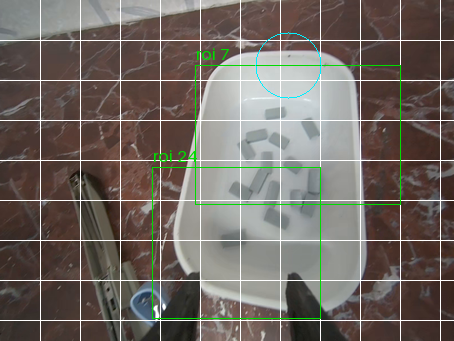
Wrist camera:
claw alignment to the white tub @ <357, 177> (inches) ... 4.1 right and 0.3 up
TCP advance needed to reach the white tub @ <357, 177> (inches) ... 3.3
